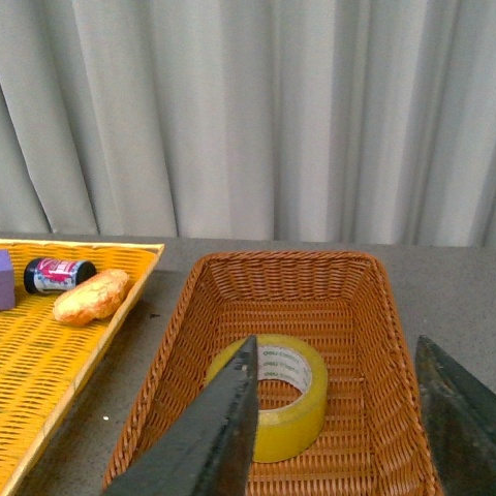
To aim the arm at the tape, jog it 1cm left and 22cm down.
